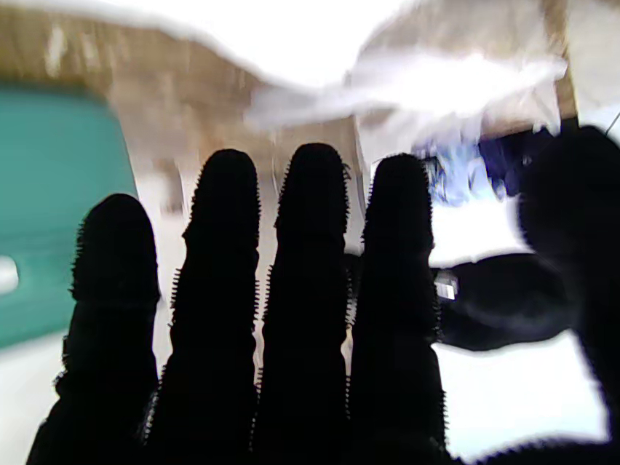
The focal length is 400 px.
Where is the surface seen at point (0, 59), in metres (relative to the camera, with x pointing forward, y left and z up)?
(0.192, 0.156, 0.088)

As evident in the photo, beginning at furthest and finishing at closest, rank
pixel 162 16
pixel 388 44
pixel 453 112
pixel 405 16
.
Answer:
pixel 453 112 > pixel 388 44 > pixel 405 16 > pixel 162 16

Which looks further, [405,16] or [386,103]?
[386,103]

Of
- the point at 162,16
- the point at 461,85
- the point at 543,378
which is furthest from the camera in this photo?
the point at 543,378

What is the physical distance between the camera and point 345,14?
0.212 m

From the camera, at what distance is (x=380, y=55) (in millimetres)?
272

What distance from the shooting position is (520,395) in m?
1.288

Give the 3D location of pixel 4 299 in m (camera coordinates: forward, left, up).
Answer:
(0.188, 0.150, -0.033)

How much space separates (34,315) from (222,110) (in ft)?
0.693

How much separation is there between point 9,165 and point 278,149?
14.13 inches

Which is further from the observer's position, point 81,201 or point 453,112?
point 453,112

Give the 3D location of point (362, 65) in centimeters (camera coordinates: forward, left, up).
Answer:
(28.4, -3.7, 11.9)

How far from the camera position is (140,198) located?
67.1 centimetres

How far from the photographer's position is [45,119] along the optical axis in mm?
222

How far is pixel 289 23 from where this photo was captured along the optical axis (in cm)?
21.2

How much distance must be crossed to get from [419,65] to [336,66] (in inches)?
2.71

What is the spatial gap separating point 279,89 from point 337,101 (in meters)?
0.070

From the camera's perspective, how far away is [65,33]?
18.2cm

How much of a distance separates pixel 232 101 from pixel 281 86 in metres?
0.044

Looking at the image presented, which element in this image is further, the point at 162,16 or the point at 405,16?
the point at 405,16

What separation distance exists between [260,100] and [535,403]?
1.382 m

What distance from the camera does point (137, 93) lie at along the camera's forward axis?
26.8 centimetres

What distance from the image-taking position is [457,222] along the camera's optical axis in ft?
4.536
